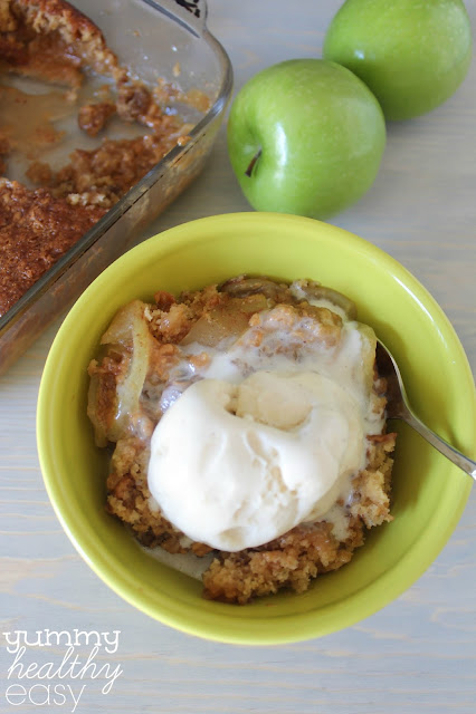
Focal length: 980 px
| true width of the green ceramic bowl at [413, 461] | 16.4 centimetres |
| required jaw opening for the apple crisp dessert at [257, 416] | 11.7 centimetres |
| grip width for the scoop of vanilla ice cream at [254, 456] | 6.0 centimetres |
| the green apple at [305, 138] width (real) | 6.9 centimetres |
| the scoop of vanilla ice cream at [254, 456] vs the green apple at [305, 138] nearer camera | the scoop of vanilla ice cream |
